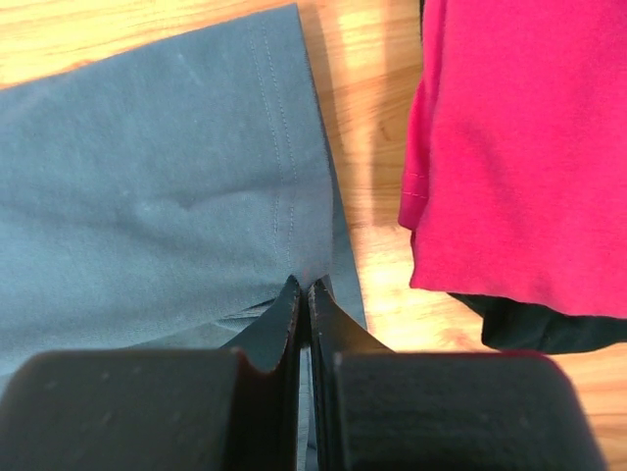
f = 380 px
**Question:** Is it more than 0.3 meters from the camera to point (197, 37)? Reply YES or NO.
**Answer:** NO

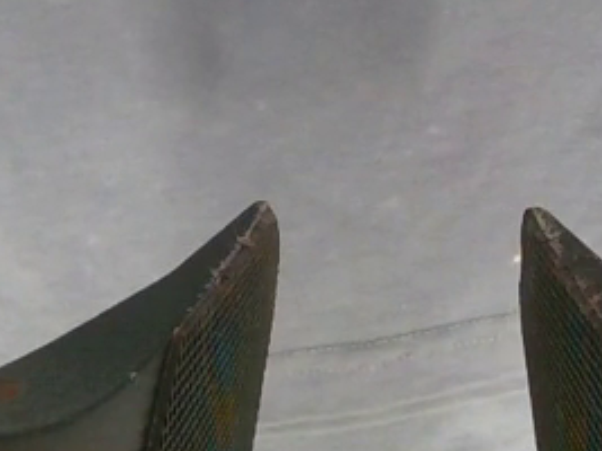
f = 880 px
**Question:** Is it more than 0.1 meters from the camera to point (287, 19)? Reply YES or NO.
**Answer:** YES

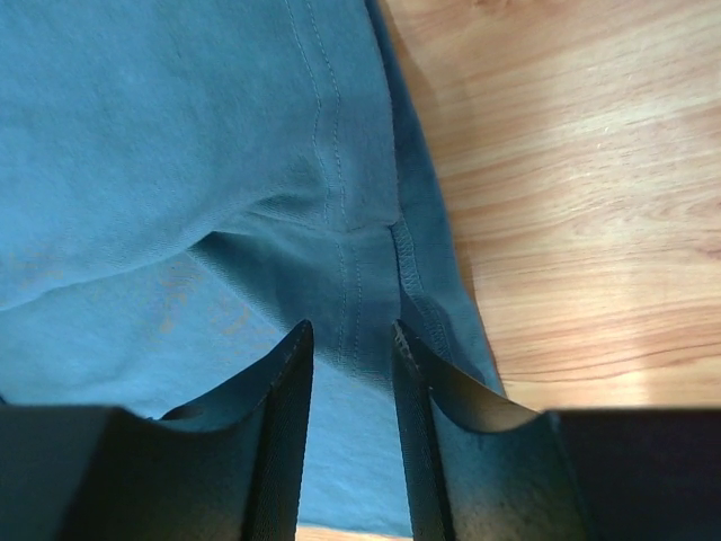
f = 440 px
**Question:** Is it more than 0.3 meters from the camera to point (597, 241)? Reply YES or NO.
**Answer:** NO

